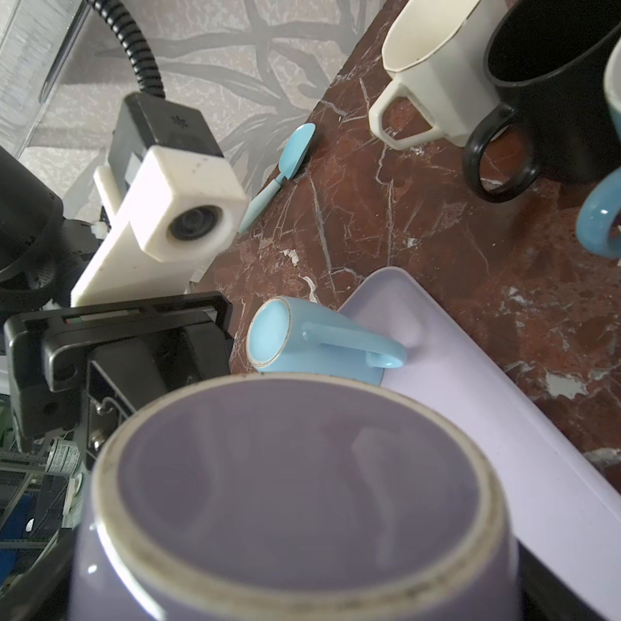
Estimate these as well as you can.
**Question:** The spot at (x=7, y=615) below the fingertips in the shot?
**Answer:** Yes

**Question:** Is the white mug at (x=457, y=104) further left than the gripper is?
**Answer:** No

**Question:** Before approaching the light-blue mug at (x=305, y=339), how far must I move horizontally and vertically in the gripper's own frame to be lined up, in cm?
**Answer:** 1.9 cm to the right, 4.9 cm down

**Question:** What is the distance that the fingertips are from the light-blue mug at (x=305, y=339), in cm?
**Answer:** 17.5 cm

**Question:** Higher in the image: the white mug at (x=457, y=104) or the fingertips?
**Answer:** The white mug at (x=457, y=104)

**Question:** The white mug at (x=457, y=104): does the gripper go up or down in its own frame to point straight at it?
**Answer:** Up

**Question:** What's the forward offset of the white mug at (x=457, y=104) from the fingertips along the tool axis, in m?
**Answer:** 0.253 m

